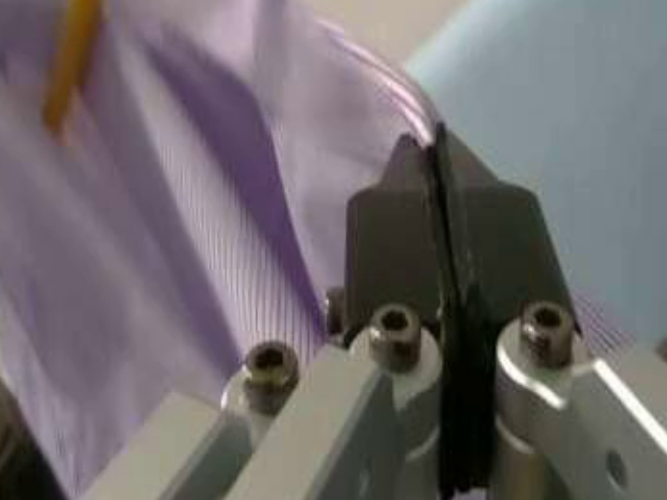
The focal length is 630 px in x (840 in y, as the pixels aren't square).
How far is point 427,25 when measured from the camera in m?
0.766

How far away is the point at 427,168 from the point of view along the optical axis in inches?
5.19

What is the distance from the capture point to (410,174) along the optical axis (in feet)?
0.425

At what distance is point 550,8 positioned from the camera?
0.569 meters
